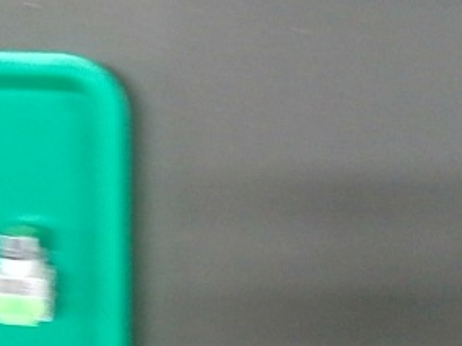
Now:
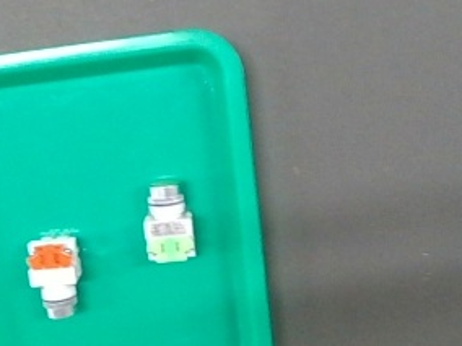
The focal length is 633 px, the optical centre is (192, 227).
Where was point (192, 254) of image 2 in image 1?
[45, 318]
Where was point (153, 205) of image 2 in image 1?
[2, 256]
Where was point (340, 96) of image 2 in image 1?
[248, 158]
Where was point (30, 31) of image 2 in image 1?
out of view
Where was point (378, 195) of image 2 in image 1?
[277, 279]
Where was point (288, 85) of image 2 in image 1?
[187, 134]
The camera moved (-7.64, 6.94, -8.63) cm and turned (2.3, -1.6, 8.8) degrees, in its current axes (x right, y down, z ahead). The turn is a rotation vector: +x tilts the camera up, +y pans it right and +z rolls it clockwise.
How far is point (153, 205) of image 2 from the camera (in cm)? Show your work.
In image 1: (2, 256)
Lens distortion: small
Corrected for the turn = (2, 256) rotated by (-2.3, 1.6, -8.8) degrees = (29, 308)
Shift in x = 29 - 153 = -124 px
Pixels from centre = 29 - 192 = -163 px
Depth = (focal length * move right - pixels from centre * move ahead) / shift = (633 * (-7.64) - (-163) * (-8.63)) / (-124) = (-4836.12 - 1406.69) / (-124) = -6242.81 / (-124) = 50.3 cm
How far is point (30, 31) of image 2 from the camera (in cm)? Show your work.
In image 1: out of view, so can't triangulate
Depth by eye ~ 49.0 cm
